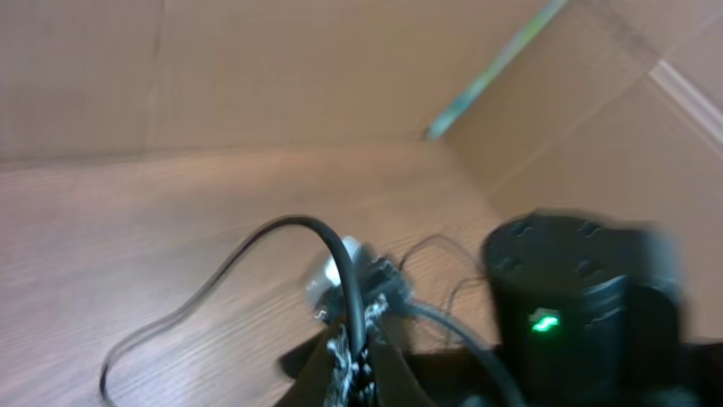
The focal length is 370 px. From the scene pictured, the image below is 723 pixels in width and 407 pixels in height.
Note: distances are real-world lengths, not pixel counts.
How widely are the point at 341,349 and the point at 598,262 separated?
0.12 meters

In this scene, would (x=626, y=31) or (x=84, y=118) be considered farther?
(x=626, y=31)

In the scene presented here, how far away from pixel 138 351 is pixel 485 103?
0.88m

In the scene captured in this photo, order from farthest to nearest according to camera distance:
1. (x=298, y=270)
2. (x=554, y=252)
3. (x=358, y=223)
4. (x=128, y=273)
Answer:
(x=358, y=223) → (x=298, y=270) → (x=128, y=273) → (x=554, y=252)

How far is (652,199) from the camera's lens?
711 millimetres

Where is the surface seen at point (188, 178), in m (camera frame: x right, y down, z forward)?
(-0.267, -0.039, 0.559)

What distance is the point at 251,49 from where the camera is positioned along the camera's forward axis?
1.606 ft

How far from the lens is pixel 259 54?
1.650ft

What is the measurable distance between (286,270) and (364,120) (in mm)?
381

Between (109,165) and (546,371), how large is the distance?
571mm

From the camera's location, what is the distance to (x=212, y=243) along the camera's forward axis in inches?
20.43

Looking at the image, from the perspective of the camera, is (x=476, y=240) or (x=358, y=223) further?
(x=476, y=240)

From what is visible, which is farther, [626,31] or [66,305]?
[626,31]

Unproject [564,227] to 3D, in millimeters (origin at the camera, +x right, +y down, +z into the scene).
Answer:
(91, 11, 165)

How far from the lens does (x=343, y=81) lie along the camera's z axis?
64.2 centimetres

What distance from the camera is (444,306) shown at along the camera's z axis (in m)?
0.67

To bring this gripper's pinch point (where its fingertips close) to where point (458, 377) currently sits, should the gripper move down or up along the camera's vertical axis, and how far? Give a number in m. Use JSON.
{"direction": "down", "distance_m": 0.056}

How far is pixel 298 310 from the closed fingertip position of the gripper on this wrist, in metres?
0.46

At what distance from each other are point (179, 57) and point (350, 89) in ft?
1.01

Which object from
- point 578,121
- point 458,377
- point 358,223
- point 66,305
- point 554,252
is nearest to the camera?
point 554,252

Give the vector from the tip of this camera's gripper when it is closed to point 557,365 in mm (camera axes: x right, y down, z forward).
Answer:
(83, 34, 58)

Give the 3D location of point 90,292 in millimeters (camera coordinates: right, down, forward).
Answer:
(-308, 100, 412)

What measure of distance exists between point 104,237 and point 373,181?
18.98 inches

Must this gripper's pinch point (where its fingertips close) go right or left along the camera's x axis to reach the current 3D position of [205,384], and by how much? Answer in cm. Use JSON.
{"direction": "left", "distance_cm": 17.9}

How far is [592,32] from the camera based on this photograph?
732 millimetres

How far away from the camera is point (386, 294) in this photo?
0.634 ft

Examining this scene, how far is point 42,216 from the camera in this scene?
1.415 feet
